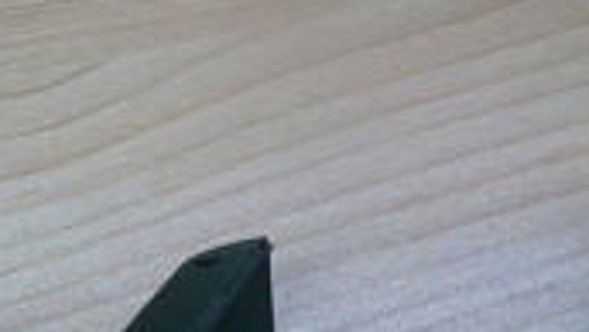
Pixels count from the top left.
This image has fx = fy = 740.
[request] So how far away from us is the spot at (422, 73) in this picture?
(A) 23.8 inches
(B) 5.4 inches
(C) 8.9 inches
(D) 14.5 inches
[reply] B
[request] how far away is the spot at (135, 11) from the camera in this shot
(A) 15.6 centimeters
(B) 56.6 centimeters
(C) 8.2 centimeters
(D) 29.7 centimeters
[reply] A
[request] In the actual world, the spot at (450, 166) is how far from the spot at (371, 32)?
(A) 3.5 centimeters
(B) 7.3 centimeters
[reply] A
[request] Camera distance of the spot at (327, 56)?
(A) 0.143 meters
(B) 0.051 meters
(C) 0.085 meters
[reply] A
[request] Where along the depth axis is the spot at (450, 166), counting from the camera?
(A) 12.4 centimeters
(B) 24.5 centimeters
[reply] A
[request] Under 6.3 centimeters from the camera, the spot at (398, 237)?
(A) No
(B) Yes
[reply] A
